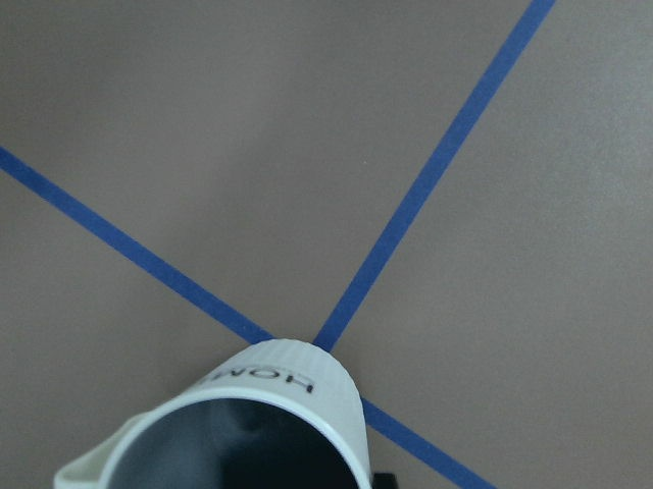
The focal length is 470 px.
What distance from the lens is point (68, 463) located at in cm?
25.0

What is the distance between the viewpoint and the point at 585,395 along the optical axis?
231 millimetres

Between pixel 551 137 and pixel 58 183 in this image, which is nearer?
pixel 551 137

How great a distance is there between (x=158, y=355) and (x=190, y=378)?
21 millimetres

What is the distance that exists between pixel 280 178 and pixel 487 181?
10.5 cm

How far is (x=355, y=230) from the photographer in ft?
0.792

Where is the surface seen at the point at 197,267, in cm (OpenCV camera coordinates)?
(-6.8, 1.3, 24.7)

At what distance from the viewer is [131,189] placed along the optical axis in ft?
0.823

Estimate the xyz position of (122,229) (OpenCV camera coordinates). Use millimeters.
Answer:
(-109, -7, 251)

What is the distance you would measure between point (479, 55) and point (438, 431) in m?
0.190

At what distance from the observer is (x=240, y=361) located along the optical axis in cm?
20.4

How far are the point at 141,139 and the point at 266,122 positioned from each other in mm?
68

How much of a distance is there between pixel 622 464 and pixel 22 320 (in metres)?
0.316

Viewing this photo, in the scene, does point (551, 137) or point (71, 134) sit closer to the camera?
point (551, 137)

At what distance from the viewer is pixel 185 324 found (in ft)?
0.809

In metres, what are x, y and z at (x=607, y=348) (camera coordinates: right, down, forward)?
(0.137, 0.052, 0.230)

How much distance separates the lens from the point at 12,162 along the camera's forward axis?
25.7cm

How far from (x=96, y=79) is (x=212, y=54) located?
0.214 feet

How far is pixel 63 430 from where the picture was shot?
251 mm

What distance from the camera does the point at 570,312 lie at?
232 mm
